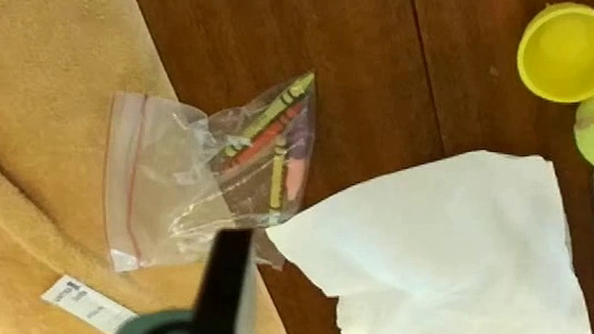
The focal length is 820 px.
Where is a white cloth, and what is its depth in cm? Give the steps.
Location: (436, 245)
Edge pixels: (340, 301), (568, 249)
Size in pixels = sqrt((568 - 340)**2 + (301 - 249)**2) = 234 px
Actual size ~ 16.8 cm
Depth = focal length * actual size / size in pixels = 820 * 16.8 / 234 = 58.9 cm
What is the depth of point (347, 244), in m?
0.575
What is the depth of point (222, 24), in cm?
51.9
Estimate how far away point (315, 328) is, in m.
0.637
